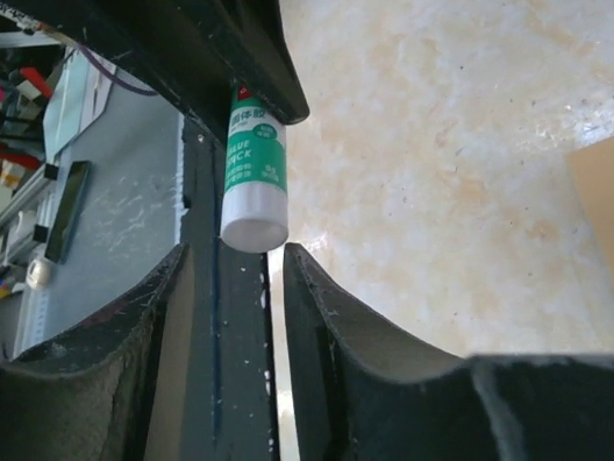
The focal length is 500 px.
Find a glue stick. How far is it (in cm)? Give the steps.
Pixel: (254, 204)
Opposite edges: (226, 169), (285, 169)
Span in the image = 285 - 226 = 59 px
Real span: about 1.8 cm
Depth = focal length * real span / span in the image = 500 * 1.8 / 59 = 15.3 cm
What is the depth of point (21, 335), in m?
0.808
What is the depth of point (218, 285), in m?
0.456
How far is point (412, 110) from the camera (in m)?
0.351
